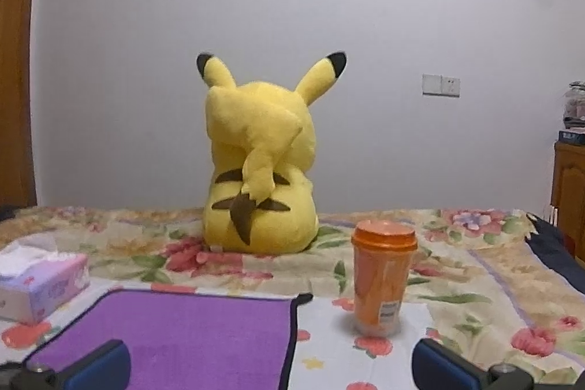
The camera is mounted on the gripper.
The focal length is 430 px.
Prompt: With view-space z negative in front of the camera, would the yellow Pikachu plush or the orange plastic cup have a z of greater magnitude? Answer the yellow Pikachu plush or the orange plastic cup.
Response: the yellow Pikachu plush

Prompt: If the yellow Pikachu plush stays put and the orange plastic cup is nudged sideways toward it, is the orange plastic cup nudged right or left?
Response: left

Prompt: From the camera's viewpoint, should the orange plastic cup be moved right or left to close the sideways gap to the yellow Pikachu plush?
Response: left

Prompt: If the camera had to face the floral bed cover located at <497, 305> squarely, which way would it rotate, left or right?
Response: right

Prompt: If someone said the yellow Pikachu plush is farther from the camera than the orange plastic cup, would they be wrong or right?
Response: right

